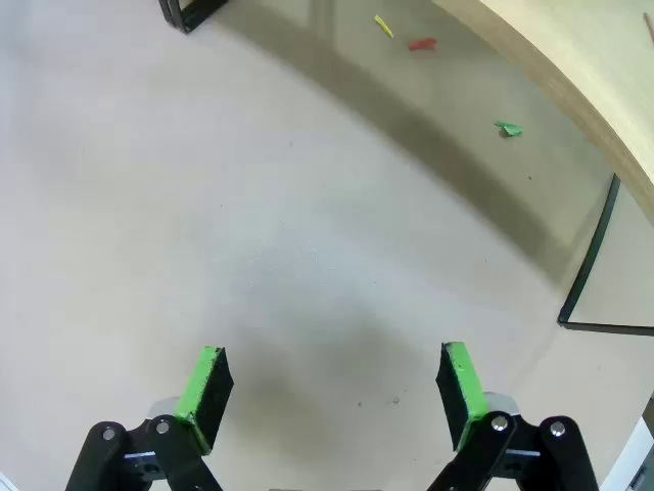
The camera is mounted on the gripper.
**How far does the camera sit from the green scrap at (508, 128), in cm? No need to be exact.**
The camera is 27 centimeters from the green scrap at (508, 128).

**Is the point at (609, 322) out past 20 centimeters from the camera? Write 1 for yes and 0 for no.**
1

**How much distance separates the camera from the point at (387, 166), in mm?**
Close to 256 millimeters.

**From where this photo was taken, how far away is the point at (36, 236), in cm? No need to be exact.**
Somewhere near 22 centimeters.

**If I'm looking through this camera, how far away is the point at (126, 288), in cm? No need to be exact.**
Close to 23 centimeters.

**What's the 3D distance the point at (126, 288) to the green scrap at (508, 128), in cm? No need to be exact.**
~32 centimeters

